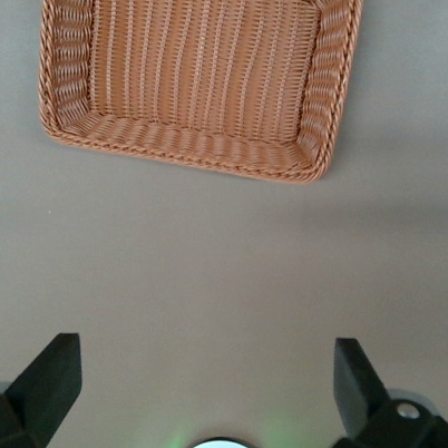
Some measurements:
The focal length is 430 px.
Homework: in the wrist camera image, how far above or below the gripper axis is the basket at column 198, row 50? Measure in meters. A rough figure will do.

In the wrist view, the vertical jog that puts the tool tip in line with the basket at column 198, row 50 is 0.21 m up.

how much to nudge the hand left or right for the basket at column 198, row 50
Measure in meters. A rough figure will do.

The off-center distance of the basket at column 198, row 50 from the gripper centerline is 0.03 m left.

Moving forward 0.82 m along where it's aimed, does the hand stay short of the basket at column 198, row 50?

No

